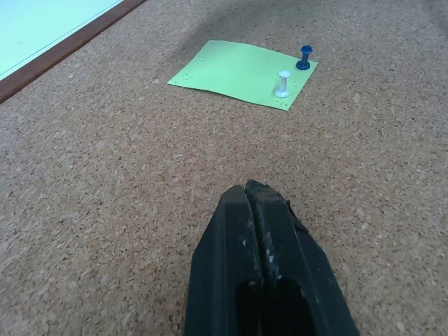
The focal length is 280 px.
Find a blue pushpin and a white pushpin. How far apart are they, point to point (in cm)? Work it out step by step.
Blue pushpin: at (304, 57), depth ≈ 15.7 cm
White pushpin: at (283, 82), depth ≈ 14.1 cm
Gap across the image ≈ 2.6 cm
Depth gap = 15.7 - 14.1 = 1.6 cm
Distance = √(gap across the image² + depth gap²) = √(2.6² + 1.6²) = 3.1 cm
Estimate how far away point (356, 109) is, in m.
0.134
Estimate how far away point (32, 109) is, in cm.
15.2
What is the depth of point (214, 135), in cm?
13.0
